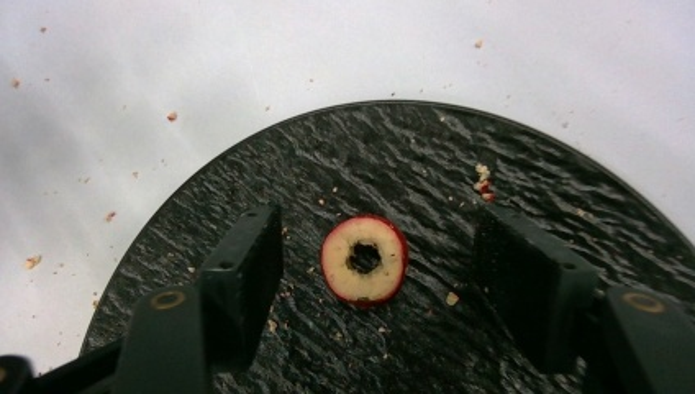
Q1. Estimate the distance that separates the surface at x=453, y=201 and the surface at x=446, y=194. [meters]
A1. Looks like 0.003 m.

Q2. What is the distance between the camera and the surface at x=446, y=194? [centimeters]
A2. Estimated at 12.5 cm.

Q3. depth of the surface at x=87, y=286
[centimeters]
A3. I'd estimate 15.6 cm.

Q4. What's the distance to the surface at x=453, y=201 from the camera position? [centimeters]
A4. 12.5 cm.

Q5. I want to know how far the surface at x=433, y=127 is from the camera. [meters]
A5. Maybe 0.126 m.

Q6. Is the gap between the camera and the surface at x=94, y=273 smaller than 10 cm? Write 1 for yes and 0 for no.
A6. 0

